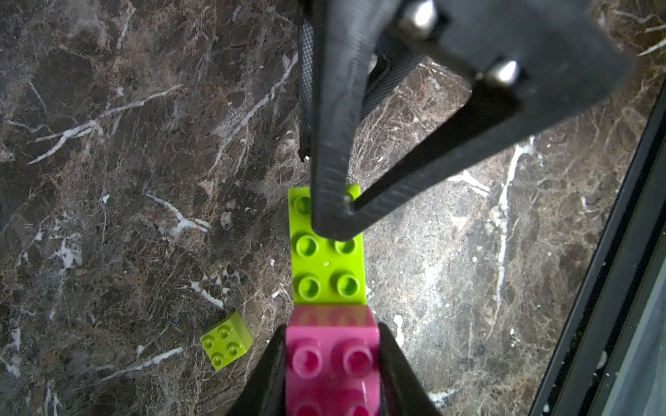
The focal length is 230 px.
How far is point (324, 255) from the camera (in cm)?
9.8
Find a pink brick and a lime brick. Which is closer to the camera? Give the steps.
Pink brick: at (331, 382), depth ≈ 6.6 cm
Lime brick: at (327, 262), depth ≈ 9.7 cm
Depths: 6.6 < 9.7
Closer: pink brick
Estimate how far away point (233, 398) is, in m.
0.223
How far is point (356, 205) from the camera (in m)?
0.080
